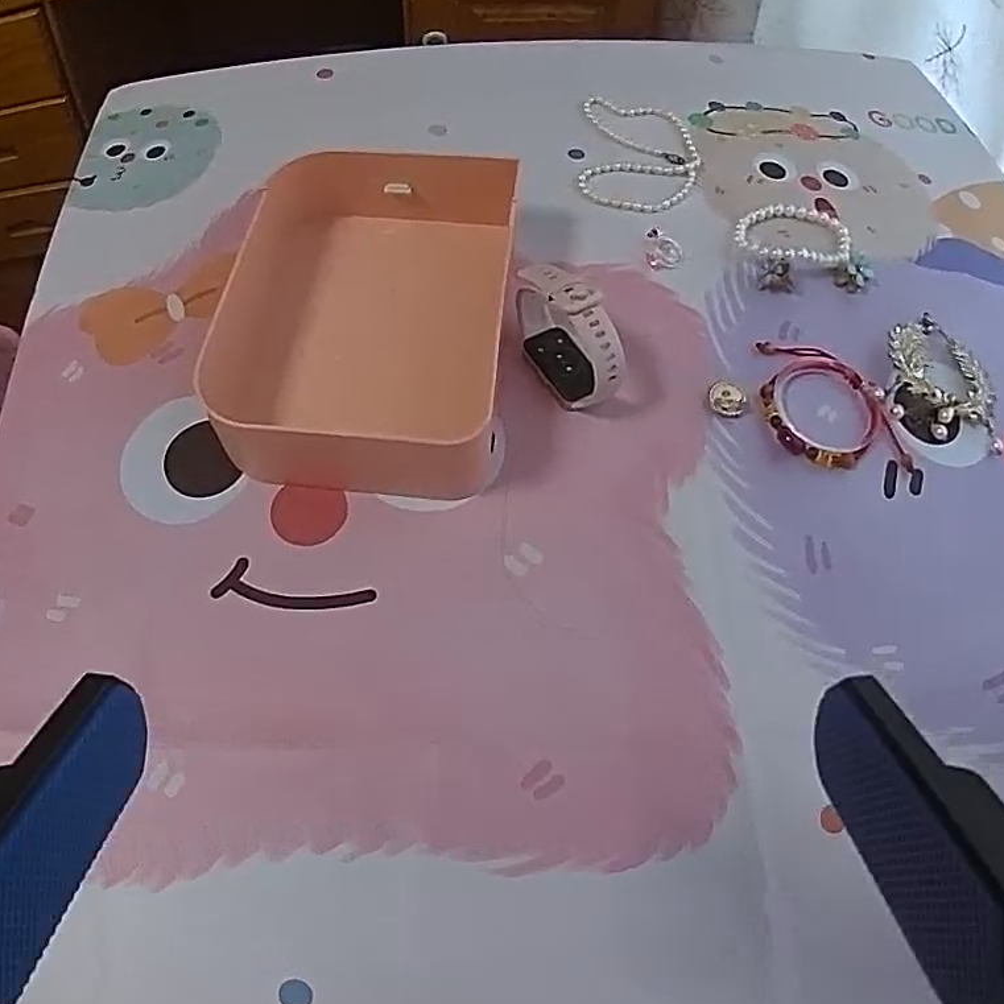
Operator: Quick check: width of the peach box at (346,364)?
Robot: 5.5 inches.
